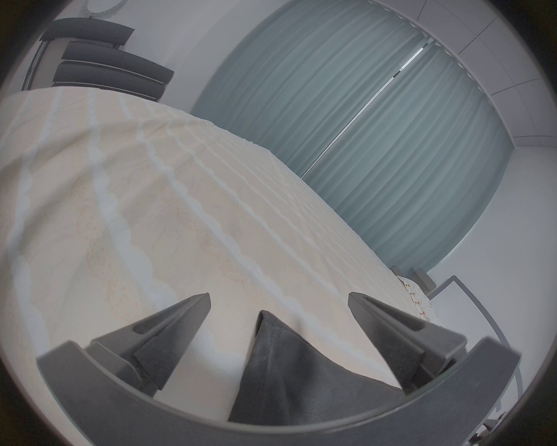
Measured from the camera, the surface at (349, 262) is 37 cm away.
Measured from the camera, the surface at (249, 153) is 54 cm away.
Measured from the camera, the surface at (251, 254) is 15 cm away.
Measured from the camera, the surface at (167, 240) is 10 cm away.
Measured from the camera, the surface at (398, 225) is 118 cm away.
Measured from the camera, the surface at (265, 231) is 20 cm away.
